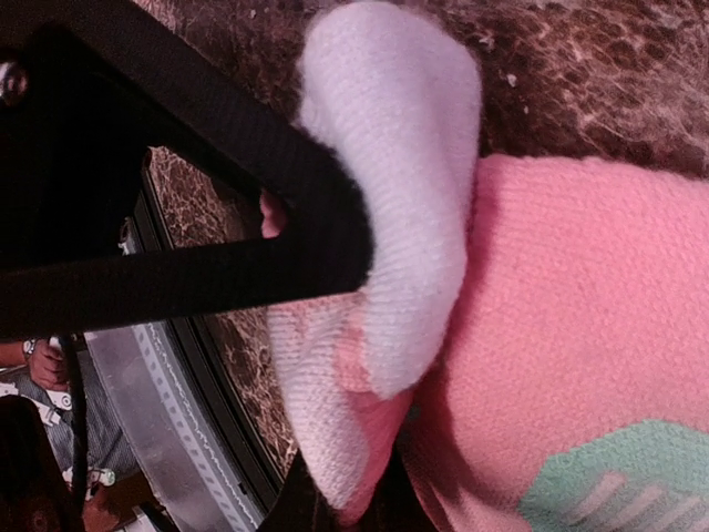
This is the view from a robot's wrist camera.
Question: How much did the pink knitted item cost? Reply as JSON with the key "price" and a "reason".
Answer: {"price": null, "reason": "The photo doesn't show what it cost."}

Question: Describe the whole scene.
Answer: A black gripper part is up against a bunched white and pink knitted fabric item, with a larger pink knitted piece with a green patch beside it. They lie on a brown, marbled-looking surface. At the lower left, beyond the edge of the surface, part of a person wearing a watch can be seen.

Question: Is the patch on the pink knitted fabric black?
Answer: No, it's green.

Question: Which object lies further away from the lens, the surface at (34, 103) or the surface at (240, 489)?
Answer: The surface at (240, 489).

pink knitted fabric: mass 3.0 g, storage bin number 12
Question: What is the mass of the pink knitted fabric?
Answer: The pink knitted fabric has a mass of 3.0 g.

